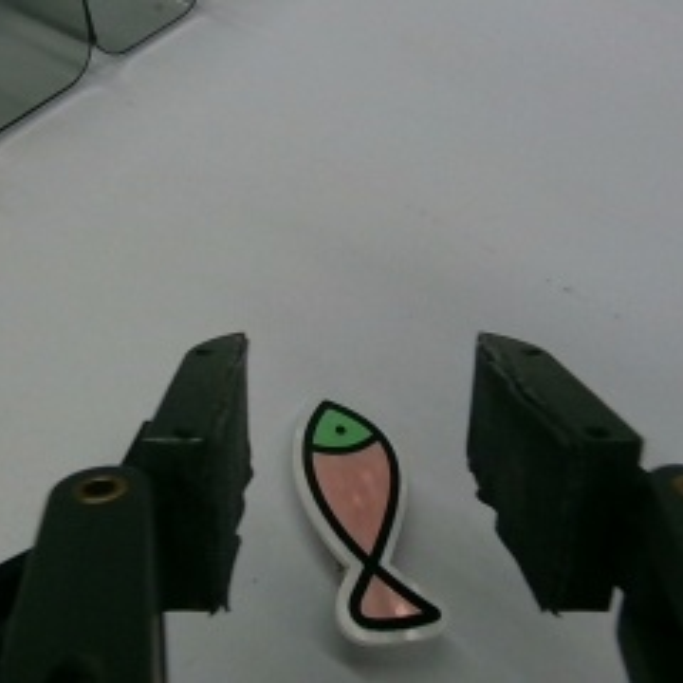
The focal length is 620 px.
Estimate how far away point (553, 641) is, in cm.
12.1
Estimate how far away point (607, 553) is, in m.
0.072
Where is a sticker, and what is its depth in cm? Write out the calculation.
Location: (345, 465)
Edge pixels: (326, 401), (398, 641)
Size in the image = sqrt((398 - 326)**2 + (641 - 401)**2) = 251 px
Actual size ~ 5.3 cm
Depth = focal length * actual size / size in the image = 620 * 5.3 / 251 = 13.1 cm
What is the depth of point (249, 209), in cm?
18.5
